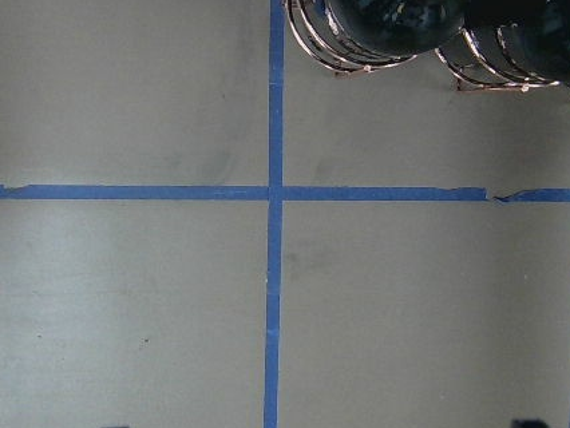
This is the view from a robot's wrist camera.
The range from the camera to pixel [538, 396] is 479 mm.
A string stretched from pixel [538, 70] to pixel [134, 313] would measure 310 mm.
A string stretched from pixel [538, 396] to pixel [117, 222] would measure 343 mm.
Pixel [117, 222] lies at roughly 436 mm from the camera.
Looking through the camera, pixel [134, 313] is about 448 mm away.
The depth of pixel [477, 381] is 474 mm.
Pixel [514, 46] and pixel [42, 170] are 312 mm apart.
